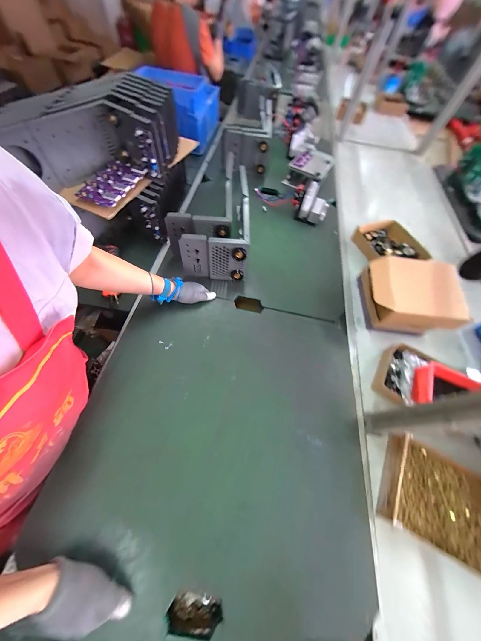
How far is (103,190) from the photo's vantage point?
2.089ft

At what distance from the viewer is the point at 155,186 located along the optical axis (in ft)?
2.364

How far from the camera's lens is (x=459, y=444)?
1.643ft

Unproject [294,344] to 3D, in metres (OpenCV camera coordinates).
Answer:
(0.144, 0.065, 0.596)

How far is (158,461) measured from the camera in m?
0.437

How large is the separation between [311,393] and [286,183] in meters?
0.970

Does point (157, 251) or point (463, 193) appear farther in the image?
point (463, 193)

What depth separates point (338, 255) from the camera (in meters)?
0.843

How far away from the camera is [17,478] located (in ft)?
0.932

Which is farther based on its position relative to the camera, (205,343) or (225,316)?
(225,316)

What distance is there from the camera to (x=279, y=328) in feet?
2.055

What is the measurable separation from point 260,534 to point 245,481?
8.0cm

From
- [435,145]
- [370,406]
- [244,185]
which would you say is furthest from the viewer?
[435,145]

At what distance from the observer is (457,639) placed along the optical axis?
0.382m

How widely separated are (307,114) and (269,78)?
39.6cm

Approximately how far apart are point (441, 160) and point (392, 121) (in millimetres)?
396

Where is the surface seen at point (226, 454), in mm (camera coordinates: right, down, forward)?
(-30, 277, 465)

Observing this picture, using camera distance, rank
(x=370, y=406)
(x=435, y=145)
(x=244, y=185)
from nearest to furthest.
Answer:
(x=370, y=406)
(x=244, y=185)
(x=435, y=145)

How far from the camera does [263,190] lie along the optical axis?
1012 mm

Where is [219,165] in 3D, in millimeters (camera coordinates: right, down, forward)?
(-99, -723, 1043)

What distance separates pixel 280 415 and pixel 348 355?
266 mm

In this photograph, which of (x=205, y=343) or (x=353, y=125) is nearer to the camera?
(x=205, y=343)

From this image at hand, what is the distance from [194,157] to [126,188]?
2.131 ft
